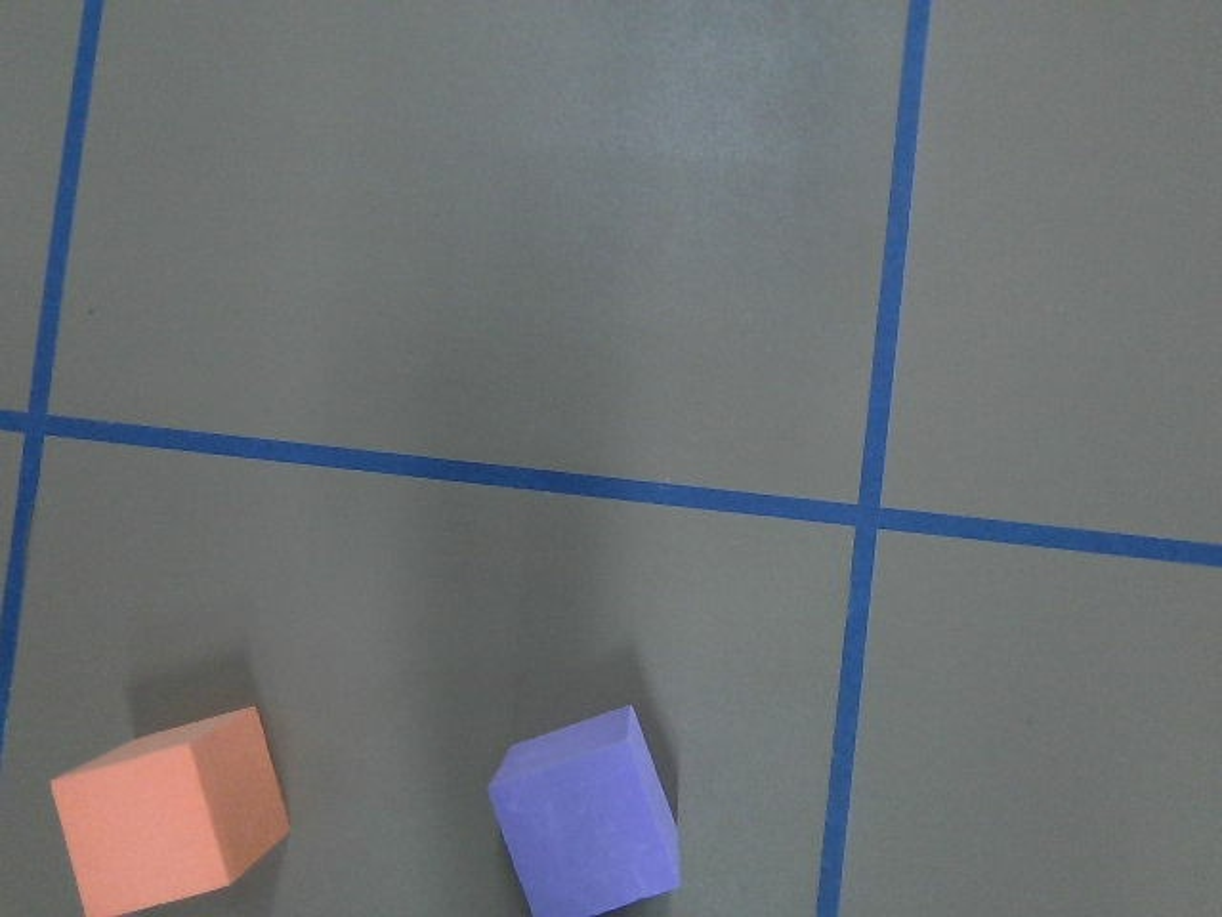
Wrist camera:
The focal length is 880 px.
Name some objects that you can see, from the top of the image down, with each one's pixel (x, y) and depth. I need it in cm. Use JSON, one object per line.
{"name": "orange cube", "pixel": [180, 812], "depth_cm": 35.2}
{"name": "purple cube", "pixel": [589, 828], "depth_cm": 34.9}

